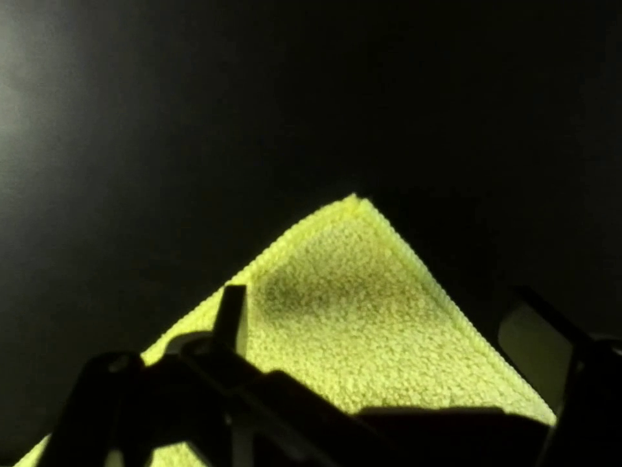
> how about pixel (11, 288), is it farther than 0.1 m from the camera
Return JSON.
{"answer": true}
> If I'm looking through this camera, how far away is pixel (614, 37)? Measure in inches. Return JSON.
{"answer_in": 5.6}
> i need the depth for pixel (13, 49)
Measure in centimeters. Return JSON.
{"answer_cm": 13.8}
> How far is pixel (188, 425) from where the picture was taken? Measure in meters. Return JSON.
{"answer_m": 0.114}
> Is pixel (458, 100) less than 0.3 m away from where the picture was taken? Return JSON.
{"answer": true}
